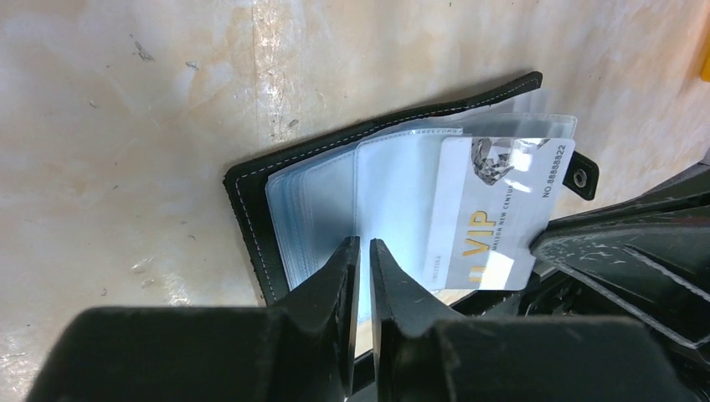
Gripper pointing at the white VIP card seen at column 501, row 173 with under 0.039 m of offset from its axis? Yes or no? no
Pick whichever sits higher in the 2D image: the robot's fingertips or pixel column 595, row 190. pixel column 595, row 190
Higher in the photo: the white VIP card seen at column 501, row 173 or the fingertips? the white VIP card seen at column 501, row 173
